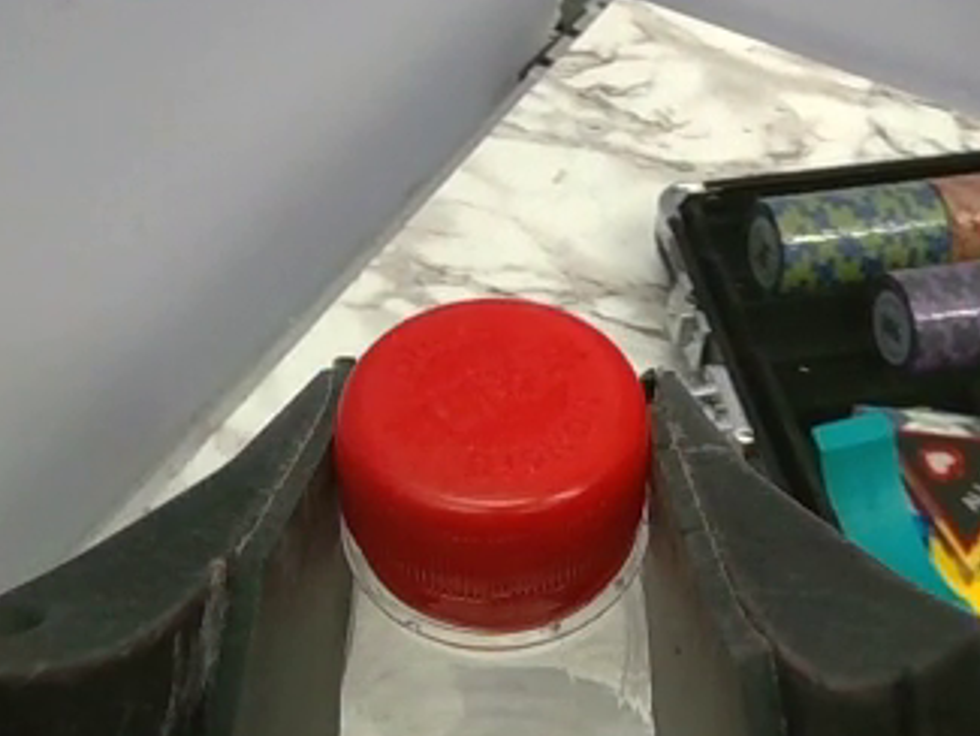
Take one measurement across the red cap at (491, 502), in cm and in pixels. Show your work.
True span ≈ 3.8 cm
Opposite edges: (491, 300), (491, 634)
Span in pixels = 634 - 300 = 334 px
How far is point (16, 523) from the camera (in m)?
0.381
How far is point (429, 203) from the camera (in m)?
0.493
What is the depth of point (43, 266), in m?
0.354
